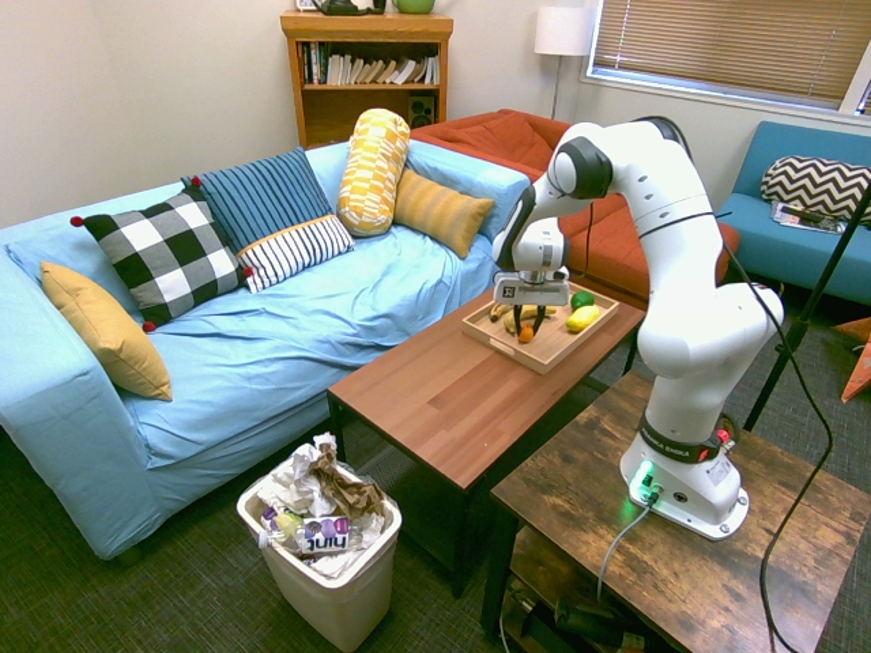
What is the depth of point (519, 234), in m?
1.185
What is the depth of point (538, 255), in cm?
125.1
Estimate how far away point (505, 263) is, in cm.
125.6
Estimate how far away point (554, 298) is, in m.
1.430
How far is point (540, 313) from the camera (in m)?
1.458
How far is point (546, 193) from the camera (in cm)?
109.5
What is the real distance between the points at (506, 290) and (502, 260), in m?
0.178
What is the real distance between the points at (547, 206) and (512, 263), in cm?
18.7
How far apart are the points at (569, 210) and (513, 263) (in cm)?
20.1
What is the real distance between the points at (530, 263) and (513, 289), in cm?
17.2
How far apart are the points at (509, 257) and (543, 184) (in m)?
0.197
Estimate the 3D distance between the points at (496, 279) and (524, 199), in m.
0.314
